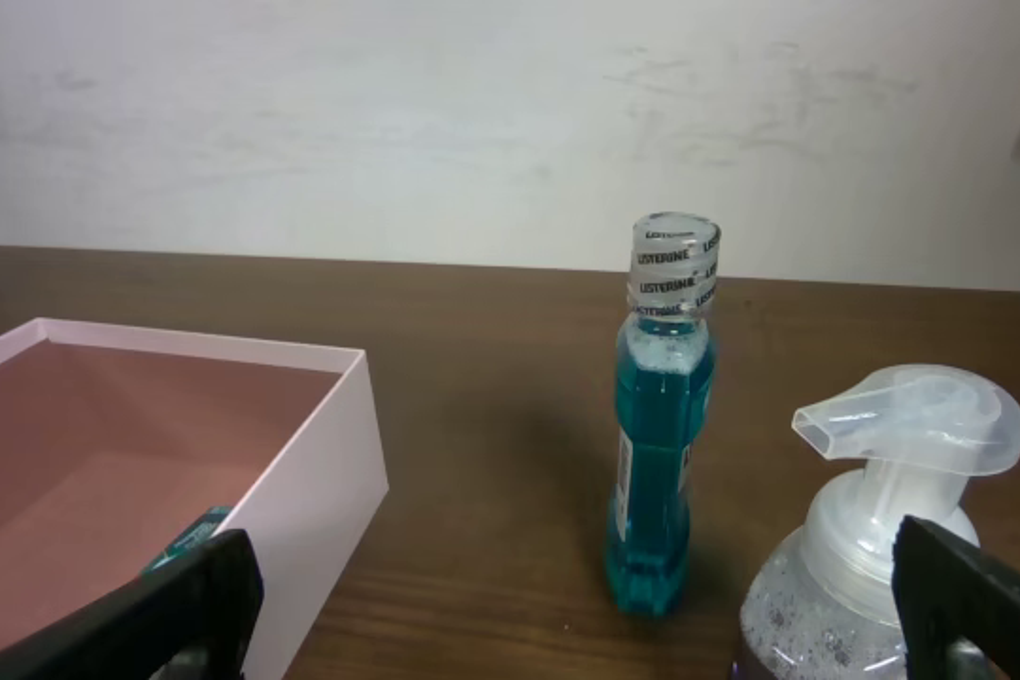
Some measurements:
What's the depth of the blue mouthwash bottle near (663, 340) in this frame?
Depth: 21.7 cm.

Give me the depth of the small bottle near (924, 418).
Looks like 13.9 cm.

Would the blue mouthwash bottle near (663, 340) make it through a 6.8 cm-wide passage?
yes

